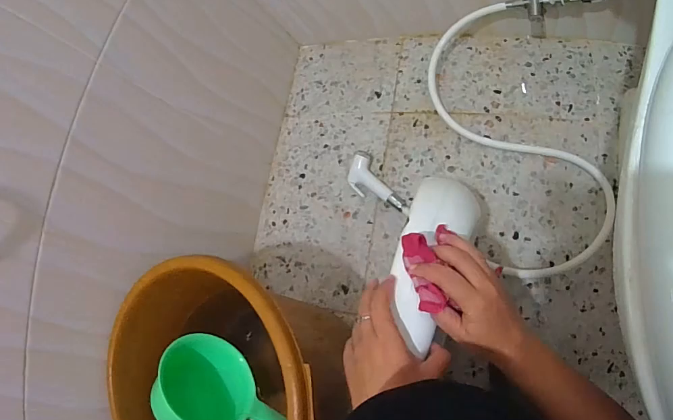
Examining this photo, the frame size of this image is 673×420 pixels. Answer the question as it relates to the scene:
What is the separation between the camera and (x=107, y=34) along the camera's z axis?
50.5 centimetres

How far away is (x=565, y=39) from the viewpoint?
0.676m

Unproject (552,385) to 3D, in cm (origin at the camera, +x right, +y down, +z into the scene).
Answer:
(21.5, 17.1, 34.6)

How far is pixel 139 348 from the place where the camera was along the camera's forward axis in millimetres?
541

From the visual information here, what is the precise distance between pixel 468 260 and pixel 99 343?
0.515 meters

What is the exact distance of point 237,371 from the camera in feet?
1.740

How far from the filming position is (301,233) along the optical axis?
82.6 centimetres

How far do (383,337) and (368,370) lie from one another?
0.035 meters

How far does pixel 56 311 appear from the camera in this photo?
46.0cm

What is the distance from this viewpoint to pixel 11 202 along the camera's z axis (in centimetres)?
41.4

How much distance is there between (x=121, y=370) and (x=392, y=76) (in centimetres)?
74.0

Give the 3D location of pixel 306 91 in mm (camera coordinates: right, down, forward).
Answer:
(-68, -267, 905)

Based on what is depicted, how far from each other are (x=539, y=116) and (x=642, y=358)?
55.4cm

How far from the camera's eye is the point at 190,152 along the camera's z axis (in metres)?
0.698

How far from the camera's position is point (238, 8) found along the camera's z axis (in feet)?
2.470

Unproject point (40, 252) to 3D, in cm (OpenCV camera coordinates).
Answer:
(-39.1, 4.3, 44.3)

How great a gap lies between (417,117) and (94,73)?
1.888 feet
